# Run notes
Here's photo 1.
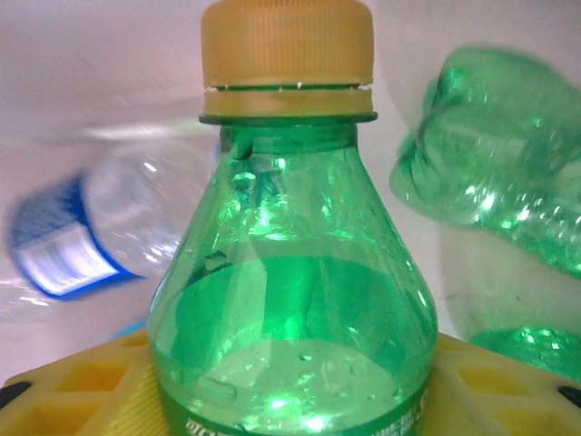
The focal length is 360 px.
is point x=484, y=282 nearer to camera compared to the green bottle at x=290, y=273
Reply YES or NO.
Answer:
NO.
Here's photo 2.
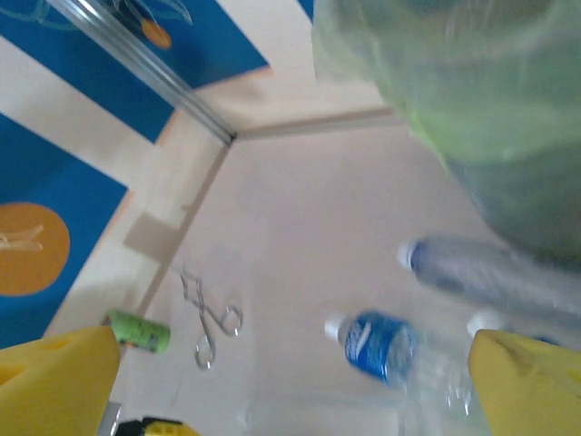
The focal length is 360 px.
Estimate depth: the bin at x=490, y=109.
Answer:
159 mm.
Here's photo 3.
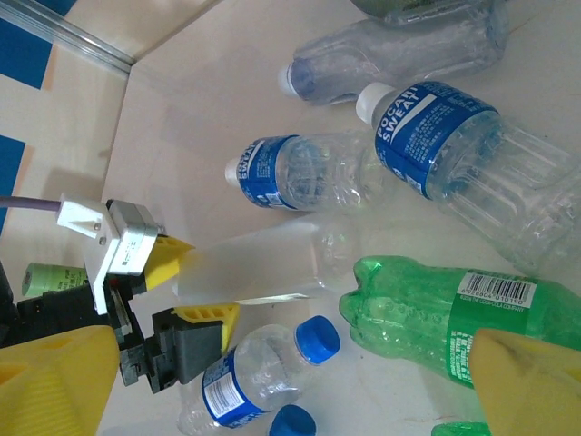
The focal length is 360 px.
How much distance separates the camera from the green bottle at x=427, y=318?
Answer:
Roughly 181 mm.
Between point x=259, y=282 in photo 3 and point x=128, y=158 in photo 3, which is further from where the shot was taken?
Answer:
Looks like point x=128, y=158 in photo 3.
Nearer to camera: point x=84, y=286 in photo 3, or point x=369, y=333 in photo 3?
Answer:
It's point x=369, y=333 in photo 3.
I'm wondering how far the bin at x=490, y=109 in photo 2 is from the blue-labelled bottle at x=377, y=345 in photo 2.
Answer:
The distance is about 241 mm.
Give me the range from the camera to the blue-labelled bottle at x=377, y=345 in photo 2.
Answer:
About 332 mm from the camera.
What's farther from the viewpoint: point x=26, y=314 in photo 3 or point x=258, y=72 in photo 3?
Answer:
point x=258, y=72 in photo 3
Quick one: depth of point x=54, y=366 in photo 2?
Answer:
Its depth is about 71 mm.
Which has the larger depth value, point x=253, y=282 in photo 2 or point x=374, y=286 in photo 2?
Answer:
That would be point x=253, y=282 in photo 2.
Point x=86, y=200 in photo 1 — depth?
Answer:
Its depth is about 141 mm.
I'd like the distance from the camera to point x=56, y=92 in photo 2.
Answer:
Its depth is about 624 mm.
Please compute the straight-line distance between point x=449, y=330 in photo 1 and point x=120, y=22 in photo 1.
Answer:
Somewhere around 229 mm.
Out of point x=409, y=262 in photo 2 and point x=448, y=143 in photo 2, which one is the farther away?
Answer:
Point x=409, y=262 in photo 2 lies farther out.
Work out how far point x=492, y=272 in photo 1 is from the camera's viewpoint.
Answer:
About 164 mm from the camera.
